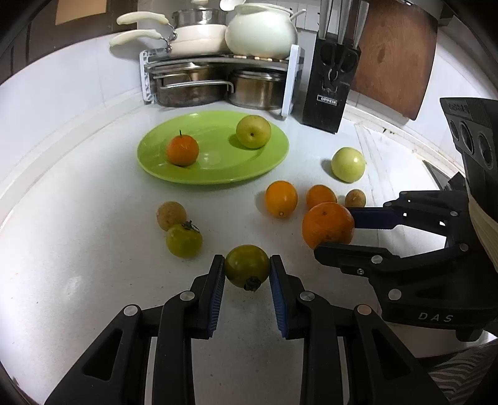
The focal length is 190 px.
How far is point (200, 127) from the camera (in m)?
0.308
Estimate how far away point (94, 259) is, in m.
0.136
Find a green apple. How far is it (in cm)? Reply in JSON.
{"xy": [253, 131], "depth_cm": 23.8}
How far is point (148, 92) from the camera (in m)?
0.411
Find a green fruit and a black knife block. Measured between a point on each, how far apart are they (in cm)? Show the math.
Green fruit: at (246, 263), depth ≈ 10.6 cm
Black knife block: at (334, 64), depth ≈ 24.7 cm
Gap in the image plane ≈ 34.3 cm
Depth gap = 24.7 - 10.6 = 14.1 cm
Distance = sqrt(gap in the image plane^2 + depth gap^2) = sqrt(34.3^2 + 14.1^2) = 37.1 cm
